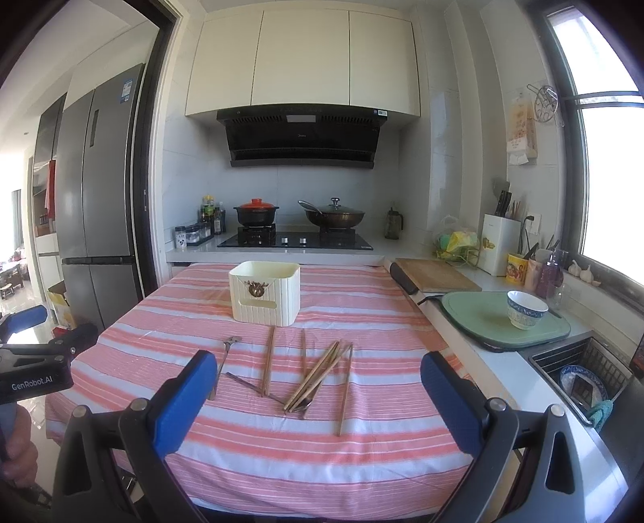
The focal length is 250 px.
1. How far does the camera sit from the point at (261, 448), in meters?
0.265 m.
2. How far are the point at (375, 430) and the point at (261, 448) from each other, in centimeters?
16.2 cm.
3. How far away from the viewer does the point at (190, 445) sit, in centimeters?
24.7 cm.
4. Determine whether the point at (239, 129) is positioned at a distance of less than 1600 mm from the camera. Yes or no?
Yes.
